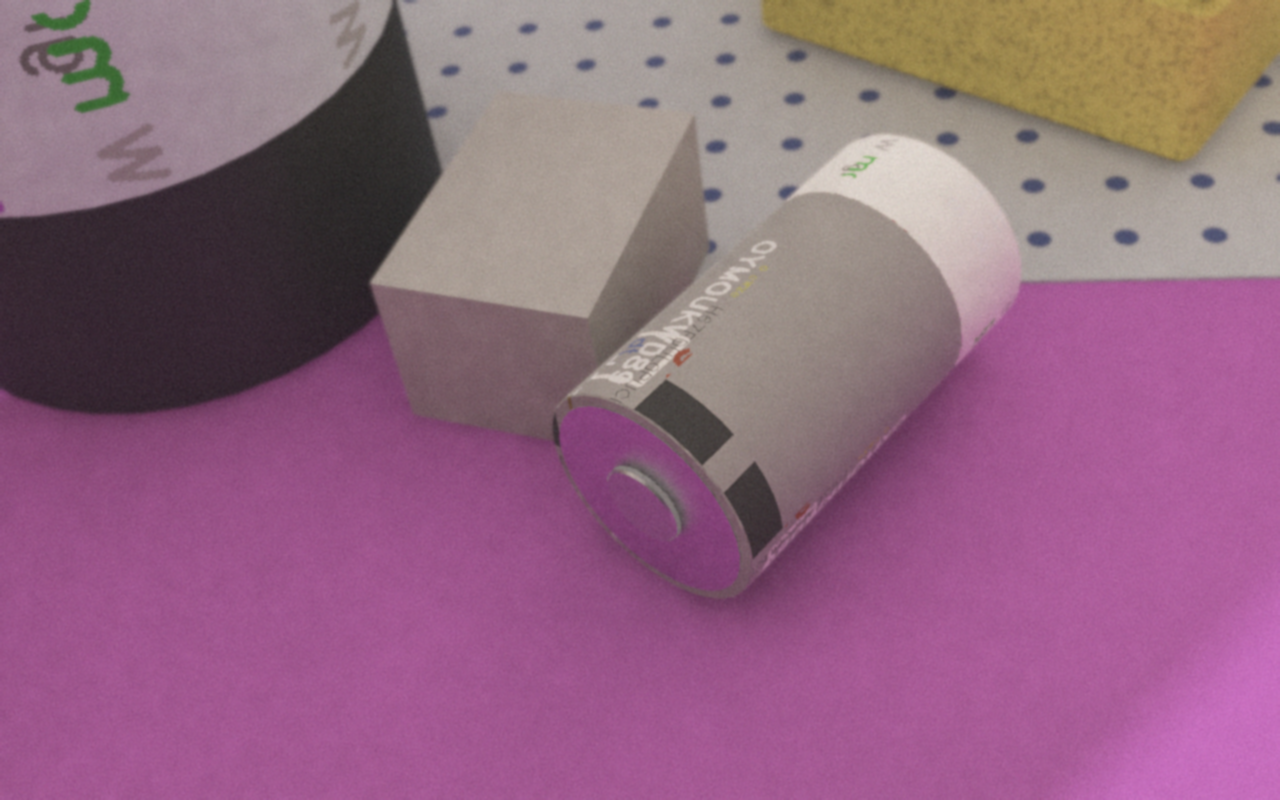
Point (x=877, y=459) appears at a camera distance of 22 centimetres.
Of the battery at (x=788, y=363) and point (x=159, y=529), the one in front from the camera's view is the battery at (x=788, y=363).
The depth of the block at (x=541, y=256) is 21 centimetres.
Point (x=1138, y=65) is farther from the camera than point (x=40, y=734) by 4 centimetres.
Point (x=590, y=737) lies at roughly 19 centimetres from the camera.
